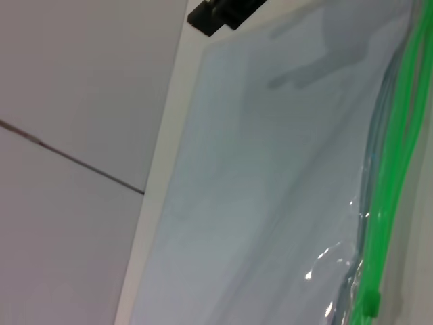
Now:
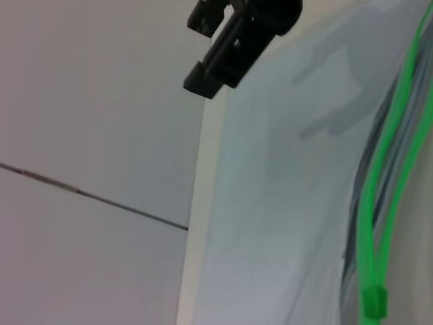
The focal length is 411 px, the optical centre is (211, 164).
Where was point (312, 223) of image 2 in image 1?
[265, 199]
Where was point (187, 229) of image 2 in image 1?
[143, 193]
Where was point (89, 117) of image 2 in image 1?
[58, 69]
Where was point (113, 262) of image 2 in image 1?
[68, 216]
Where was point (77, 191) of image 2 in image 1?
[38, 142]
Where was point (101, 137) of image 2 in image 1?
[67, 91]
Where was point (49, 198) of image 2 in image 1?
[9, 145]
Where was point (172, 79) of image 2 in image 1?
[143, 43]
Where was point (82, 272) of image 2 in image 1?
[36, 222]
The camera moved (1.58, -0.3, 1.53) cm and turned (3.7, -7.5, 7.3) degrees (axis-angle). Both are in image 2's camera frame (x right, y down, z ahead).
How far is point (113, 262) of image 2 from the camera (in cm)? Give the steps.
Match in image 1: (68, 216)
Lens distortion: small
With the camera's turn undone = (68, 216) rotated by (-3.7, 7.5, -7.3) degrees = (134, 255)
Disparity in x = 134 - 113 = 21 px
Pixels from centre = 134 - 211 = -77 px
Depth = (focal length × move right - pixels from centre × move ahead) / disparity = (411 × 1.58 - (-77) × 1.53) / 21 = (649.38 - (-117.81)) / 21 = 767.19 / 21 = 36.5 cm
